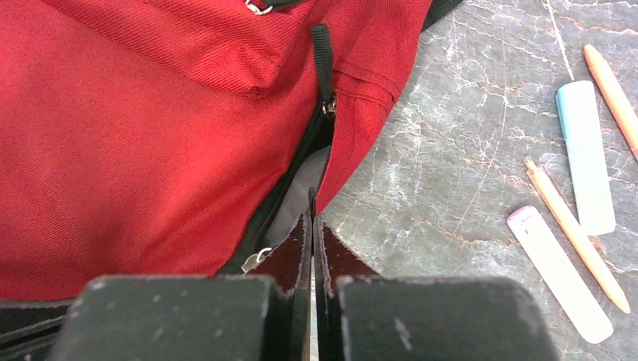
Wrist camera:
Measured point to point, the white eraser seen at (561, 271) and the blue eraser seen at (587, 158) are 0.089 metres apart.
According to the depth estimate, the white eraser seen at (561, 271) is 0.247 metres from the camera.
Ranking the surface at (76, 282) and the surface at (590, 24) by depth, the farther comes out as the surface at (590, 24).
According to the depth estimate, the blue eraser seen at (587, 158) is 0.245 metres from the camera.
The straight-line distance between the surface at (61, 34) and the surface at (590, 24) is 0.367 metres.
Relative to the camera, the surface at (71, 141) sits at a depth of 0.177 metres.
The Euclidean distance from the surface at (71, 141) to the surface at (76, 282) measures 0.080 metres.
